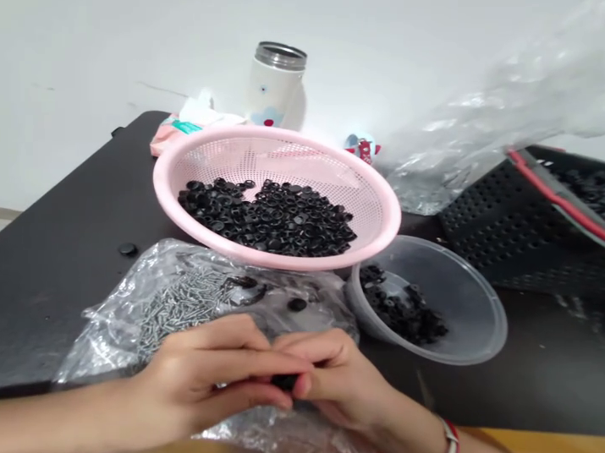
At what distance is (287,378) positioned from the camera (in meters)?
0.159

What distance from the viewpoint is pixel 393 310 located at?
331 millimetres

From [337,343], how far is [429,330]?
0.182 m

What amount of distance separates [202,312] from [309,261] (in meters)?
0.130

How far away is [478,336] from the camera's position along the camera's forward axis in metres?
0.293

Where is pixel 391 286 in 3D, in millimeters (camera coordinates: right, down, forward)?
(116, 107, 368)

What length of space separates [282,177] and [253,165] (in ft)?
0.206

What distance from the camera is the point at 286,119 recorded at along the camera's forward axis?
45.1 centimetres

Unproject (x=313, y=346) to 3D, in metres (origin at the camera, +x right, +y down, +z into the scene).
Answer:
(0.007, 0.111, 0.186)

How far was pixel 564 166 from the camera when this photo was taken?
0.458 m

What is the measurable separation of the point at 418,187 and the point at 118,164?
1.730 feet

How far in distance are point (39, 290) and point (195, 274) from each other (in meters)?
0.143

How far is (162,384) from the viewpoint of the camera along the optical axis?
0.131m

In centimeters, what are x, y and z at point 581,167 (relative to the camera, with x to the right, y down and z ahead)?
(43.1, -12.1, 46.3)

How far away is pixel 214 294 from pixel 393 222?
9.06 inches

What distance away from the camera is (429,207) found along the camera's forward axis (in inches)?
20.37

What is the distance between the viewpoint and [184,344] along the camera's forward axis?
14.9 centimetres

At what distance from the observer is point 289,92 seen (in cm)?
39.4
